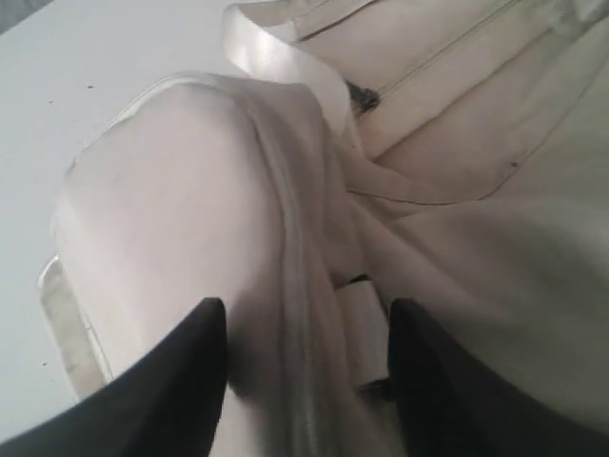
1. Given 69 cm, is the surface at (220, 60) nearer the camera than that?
Yes.
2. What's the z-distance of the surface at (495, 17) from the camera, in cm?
Close to 30.8 cm.
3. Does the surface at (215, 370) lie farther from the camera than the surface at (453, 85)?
No.
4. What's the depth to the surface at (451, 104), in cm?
The depth is 30.0 cm.
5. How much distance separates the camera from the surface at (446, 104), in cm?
I'd estimate 29.6 cm.
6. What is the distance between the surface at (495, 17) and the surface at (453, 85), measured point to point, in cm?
Best guess: 5.5 cm.
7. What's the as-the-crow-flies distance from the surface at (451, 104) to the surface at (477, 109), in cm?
About 1.6 cm apart.
